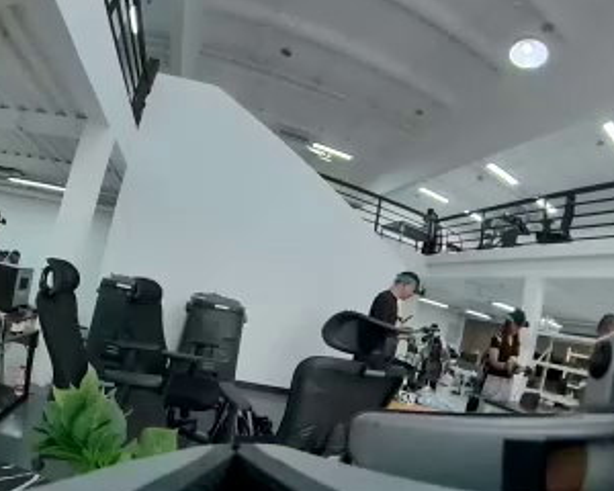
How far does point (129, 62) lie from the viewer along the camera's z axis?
113.07 inches

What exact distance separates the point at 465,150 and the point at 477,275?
98.05 inches

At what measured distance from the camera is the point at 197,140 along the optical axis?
358.3 cm

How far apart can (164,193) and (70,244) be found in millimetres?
1388

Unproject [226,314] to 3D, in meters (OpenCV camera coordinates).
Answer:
(-0.735, 0.627, 2.721)

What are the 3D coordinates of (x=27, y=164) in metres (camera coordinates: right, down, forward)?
(-4.044, -1.420, 3.467)

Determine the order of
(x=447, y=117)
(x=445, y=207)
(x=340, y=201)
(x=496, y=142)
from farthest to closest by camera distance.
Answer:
1. (x=445, y=207)
2. (x=447, y=117)
3. (x=496, y=142)
4. (x=340, y=201)

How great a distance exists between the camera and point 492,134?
5680 millimetres

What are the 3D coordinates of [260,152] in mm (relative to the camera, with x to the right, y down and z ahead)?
(-550, -1186, 3880)

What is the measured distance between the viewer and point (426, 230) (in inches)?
272.85

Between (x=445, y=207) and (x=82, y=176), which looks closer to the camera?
(x=82, y=176)

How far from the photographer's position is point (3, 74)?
1.790 m

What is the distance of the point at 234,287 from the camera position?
11.430 feet

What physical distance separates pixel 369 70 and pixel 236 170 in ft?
12.257

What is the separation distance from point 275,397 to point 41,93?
418.5cm

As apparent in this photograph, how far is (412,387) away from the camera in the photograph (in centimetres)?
173.6

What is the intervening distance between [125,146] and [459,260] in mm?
5731

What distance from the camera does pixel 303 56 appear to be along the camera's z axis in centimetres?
559.3

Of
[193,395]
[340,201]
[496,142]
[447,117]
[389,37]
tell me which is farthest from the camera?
[447,117]

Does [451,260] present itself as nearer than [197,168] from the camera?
No

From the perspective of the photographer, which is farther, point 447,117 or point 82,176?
point 447,117

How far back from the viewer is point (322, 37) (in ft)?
16.810

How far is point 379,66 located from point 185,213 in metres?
4.589
